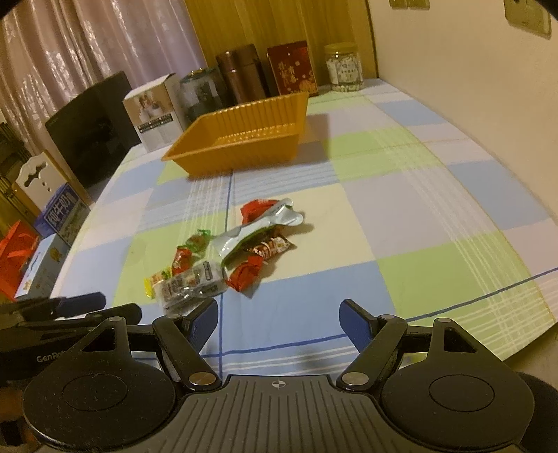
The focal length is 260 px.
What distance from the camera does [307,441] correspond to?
1.51 inches

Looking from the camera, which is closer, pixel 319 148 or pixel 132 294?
pixel 132 294

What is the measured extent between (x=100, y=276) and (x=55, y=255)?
592mm

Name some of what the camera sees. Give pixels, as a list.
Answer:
- clear packet [190,288]

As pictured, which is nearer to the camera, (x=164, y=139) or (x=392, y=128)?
(x=392, y=128)

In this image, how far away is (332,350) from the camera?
21.5 cm

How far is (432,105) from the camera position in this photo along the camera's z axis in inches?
18.75

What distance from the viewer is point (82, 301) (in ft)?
0.624

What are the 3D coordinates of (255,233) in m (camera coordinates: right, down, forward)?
(-0.029, -0.008, 0.307)

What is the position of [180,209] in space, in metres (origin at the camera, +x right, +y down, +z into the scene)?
(-0.170, -0.053, 0.426)

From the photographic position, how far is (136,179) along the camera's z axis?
1.865 ft

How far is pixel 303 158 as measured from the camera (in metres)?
0.438

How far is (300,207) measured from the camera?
35.5cm

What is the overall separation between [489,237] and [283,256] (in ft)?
0.844

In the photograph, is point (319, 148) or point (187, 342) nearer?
point (187, 342)

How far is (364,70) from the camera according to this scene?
673 millimetres

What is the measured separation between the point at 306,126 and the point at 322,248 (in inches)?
13.54

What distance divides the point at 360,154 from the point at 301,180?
0.114 metres
